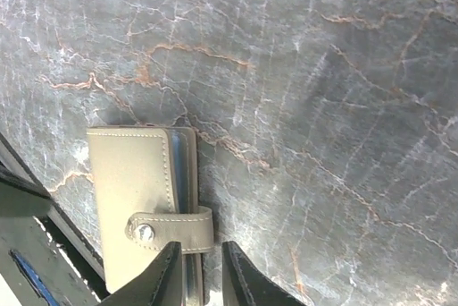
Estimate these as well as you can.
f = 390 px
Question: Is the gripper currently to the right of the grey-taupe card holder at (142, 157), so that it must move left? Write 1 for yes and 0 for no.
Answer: 1

